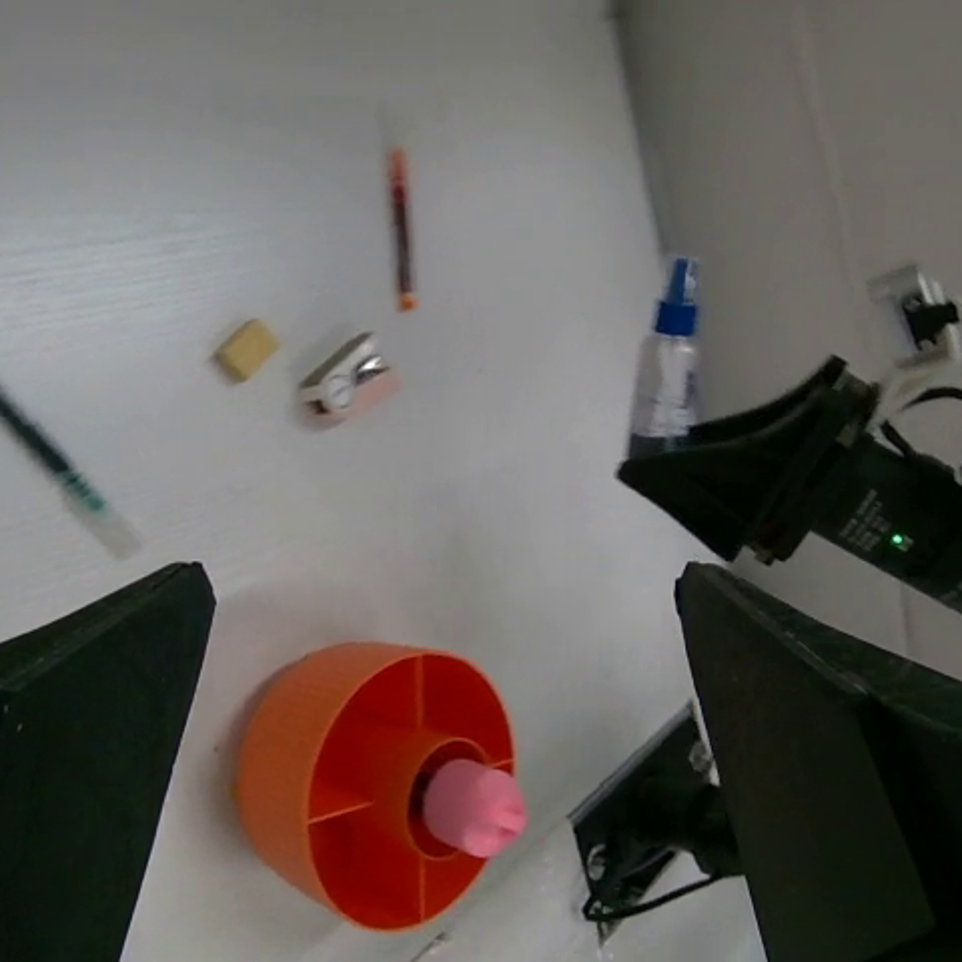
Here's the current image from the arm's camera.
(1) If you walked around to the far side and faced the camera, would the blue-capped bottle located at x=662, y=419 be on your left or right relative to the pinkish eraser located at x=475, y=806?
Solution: Left.
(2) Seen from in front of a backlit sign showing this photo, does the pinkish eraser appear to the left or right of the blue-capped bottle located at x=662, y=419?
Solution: Left.
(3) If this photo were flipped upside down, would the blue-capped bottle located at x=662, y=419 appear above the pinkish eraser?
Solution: No.
